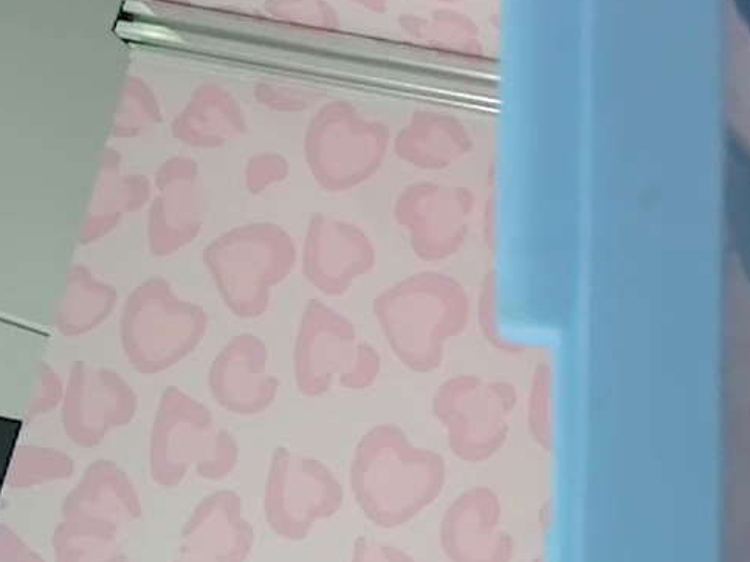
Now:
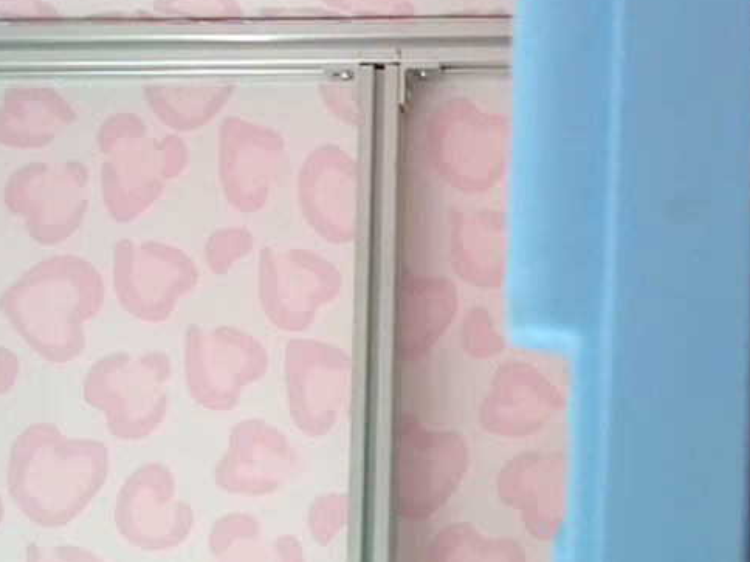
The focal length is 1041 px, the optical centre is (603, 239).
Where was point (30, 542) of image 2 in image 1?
[360, 535]
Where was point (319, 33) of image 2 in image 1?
hidden
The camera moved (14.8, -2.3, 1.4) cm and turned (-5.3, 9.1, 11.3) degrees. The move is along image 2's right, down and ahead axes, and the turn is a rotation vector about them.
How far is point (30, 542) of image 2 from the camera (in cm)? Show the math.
Match in image 1: (360, 535)
Lens distortion: small, but non-square pixels can throw off triangulation
Depth ≈ 75.6 cm
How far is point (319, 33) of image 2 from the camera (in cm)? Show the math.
Match in image 1: hidden, so can't triangulate
Depth ≈ 78.2 cm
